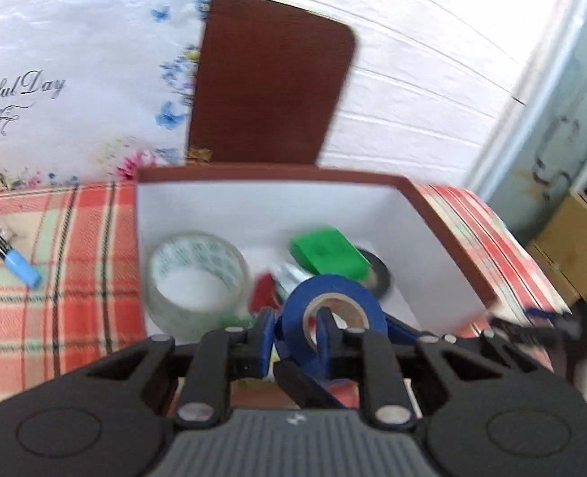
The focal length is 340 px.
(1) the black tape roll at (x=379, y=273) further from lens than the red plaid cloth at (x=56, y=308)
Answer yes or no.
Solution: yes
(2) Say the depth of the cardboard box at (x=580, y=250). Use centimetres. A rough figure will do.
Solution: 96 centimetres
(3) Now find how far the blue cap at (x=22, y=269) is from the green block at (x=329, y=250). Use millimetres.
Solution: 298 millimetres
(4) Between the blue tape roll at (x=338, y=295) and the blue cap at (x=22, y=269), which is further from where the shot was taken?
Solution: the blue cap
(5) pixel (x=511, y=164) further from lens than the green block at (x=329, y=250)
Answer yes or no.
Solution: yes
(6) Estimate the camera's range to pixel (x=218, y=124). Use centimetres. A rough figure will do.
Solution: 39 centimetres
